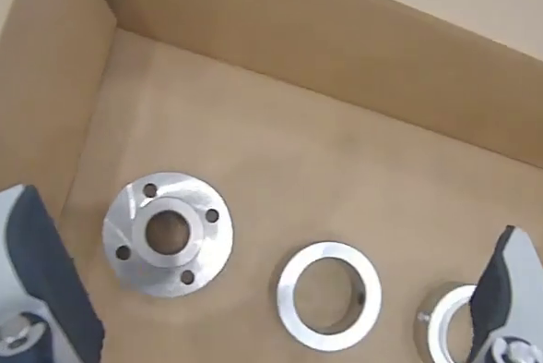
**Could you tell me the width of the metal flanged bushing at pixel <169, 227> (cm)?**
5.8cm

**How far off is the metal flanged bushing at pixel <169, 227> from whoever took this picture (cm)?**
20.4cm

